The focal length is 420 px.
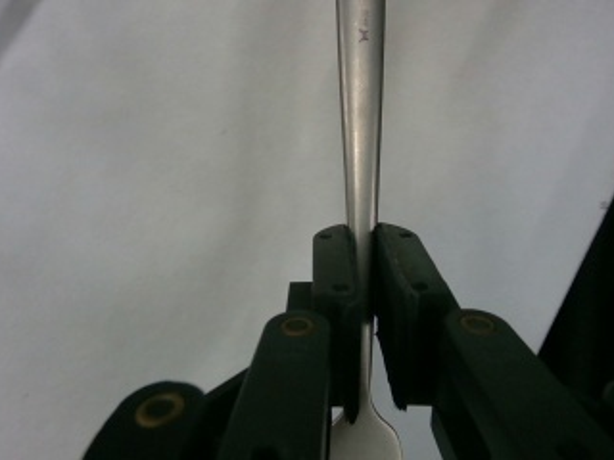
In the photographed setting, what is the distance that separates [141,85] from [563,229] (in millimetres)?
165

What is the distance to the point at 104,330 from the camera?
0.459 feet

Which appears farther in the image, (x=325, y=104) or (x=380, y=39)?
(x=325, y=104)

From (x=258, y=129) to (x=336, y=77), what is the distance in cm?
3.4

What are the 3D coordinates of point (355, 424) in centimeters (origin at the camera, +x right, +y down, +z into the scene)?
(1.0, 4.1, 8.6)

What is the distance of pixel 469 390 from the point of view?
57 millimetres

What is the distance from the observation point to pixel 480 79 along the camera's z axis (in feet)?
0.509

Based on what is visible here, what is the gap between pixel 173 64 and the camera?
0.475 ft

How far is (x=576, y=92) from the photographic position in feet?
0.523

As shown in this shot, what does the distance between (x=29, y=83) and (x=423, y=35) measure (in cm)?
13.8

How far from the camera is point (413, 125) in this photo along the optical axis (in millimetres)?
152

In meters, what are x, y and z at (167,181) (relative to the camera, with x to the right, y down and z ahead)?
(-0.047, -0.017, 0.143)

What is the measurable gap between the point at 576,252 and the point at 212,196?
141 millimetres

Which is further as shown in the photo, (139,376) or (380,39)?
(139,376)

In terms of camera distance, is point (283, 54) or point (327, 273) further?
point (283, 54)

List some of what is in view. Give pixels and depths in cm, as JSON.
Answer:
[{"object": "silver metal fork", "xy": [359, 115], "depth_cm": 8.7}]

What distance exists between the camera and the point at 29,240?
0.139 m

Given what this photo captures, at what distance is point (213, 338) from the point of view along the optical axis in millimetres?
143
